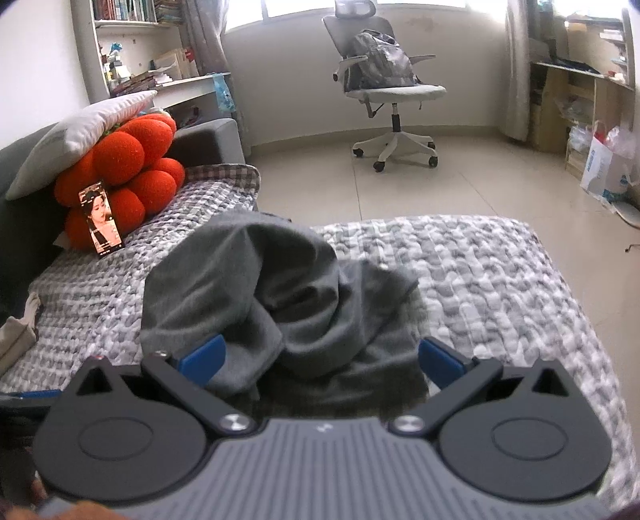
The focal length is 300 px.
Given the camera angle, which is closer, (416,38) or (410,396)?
(410,396)

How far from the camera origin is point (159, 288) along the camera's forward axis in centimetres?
21.9

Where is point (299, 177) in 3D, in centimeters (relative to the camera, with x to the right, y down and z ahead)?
(-13.9, -54.3, 175.8)

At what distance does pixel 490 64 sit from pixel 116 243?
2667 millimetres

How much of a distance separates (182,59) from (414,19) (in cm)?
173.0

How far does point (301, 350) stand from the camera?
0.716ft

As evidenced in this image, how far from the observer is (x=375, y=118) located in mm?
2105

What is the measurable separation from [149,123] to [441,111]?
2.181 m

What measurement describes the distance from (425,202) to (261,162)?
134.6 cm

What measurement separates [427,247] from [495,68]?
2452 mm

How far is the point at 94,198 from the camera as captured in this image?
0.498m

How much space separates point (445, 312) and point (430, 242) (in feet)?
0.382

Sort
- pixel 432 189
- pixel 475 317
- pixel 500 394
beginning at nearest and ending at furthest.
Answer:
1. pixel 500 394
2. pixel 475 317
3. pixel 432 189

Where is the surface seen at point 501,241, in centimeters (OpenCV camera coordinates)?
(24.1, -3.4, 34.7)

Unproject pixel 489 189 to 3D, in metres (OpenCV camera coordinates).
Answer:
(0.881, -0.405, 1.353)

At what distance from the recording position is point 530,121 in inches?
68.28

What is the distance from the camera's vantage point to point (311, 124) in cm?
217.6

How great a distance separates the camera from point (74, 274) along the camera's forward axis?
1.625 feet

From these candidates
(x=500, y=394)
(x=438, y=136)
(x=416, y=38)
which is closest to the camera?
(x=500, y=394)

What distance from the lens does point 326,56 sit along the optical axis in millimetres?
1829

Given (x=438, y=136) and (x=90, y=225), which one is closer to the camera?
(x=90, y=225)

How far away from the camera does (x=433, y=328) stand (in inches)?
10.08

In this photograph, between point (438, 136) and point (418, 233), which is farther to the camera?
point (438, 136)
